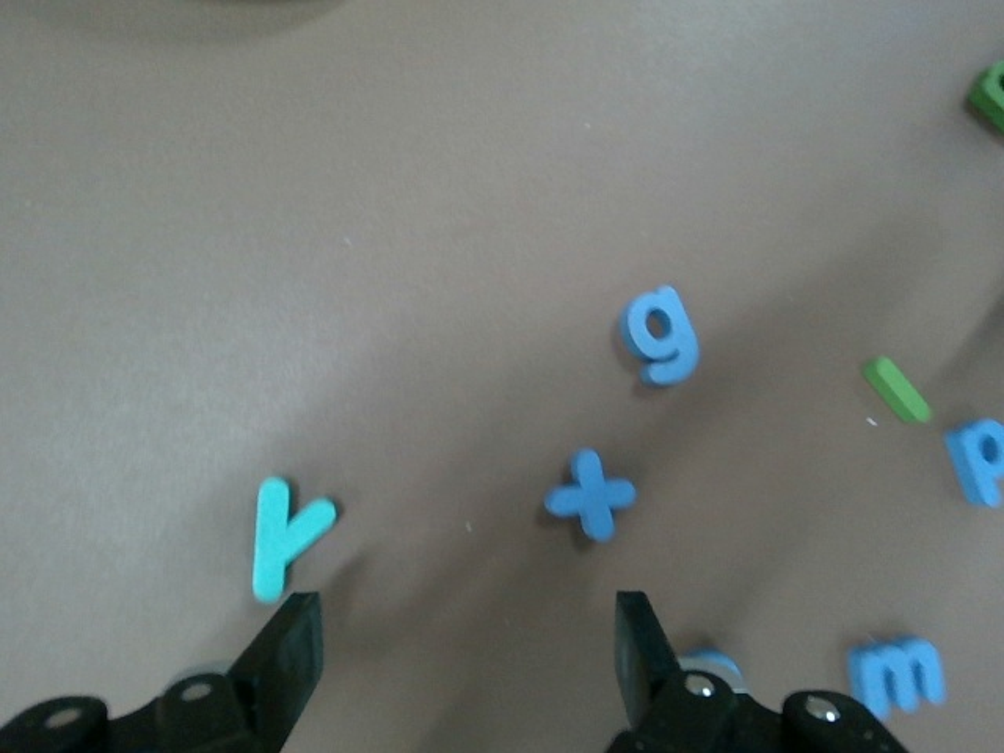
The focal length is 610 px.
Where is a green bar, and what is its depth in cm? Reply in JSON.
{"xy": [883, 375], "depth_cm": 24.3}
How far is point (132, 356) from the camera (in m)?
0.18
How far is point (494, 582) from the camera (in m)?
0.20
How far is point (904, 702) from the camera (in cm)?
23.0
